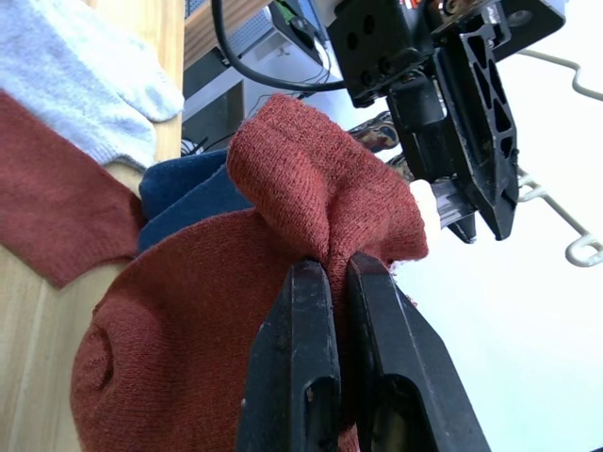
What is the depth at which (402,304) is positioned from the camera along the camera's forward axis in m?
0.071

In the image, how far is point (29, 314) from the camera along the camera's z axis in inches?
7.98

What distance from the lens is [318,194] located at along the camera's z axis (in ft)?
0.322

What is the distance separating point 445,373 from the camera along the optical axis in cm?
6.0

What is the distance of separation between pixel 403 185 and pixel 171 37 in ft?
1.416

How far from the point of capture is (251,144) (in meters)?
0.100

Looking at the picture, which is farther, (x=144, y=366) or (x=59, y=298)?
(x=59, y=298)

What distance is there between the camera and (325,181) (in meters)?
0.103

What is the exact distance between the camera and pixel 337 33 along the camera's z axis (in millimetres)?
135

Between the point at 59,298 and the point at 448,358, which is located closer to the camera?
the point at 448,358

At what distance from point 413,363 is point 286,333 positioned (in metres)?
0.022

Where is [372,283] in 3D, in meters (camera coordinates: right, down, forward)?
(0.015, 0.012, 0.077)

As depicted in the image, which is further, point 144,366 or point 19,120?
point 19,120

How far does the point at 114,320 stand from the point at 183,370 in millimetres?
30

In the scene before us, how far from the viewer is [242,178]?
10.1 cm

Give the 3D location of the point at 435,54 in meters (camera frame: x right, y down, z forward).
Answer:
(0.046, -0.059, 0.127)

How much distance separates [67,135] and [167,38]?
22.9 cm

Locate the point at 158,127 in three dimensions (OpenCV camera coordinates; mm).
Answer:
(-136, -92, 349)

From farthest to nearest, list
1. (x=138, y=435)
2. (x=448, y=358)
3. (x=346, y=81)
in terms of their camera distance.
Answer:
(x=346, y=81)
(x=138, y=435)
(x=448, y=358)

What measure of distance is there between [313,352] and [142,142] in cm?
30.1

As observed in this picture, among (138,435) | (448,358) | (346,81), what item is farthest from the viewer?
(346,81)

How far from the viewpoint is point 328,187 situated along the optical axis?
4.07 inches
